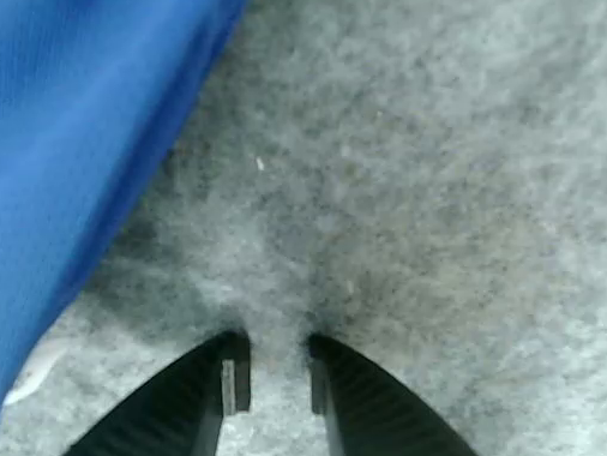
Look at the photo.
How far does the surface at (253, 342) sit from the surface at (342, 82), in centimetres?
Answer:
7.4 centimetres
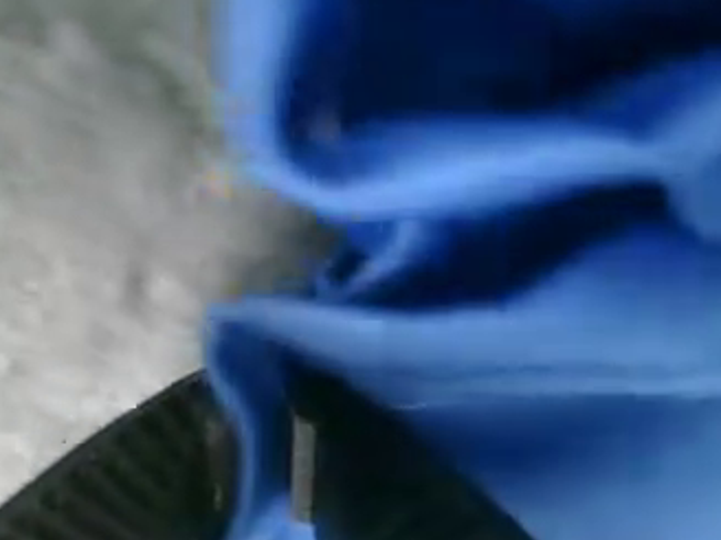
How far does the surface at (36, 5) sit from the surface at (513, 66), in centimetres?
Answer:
5.2 centimetres
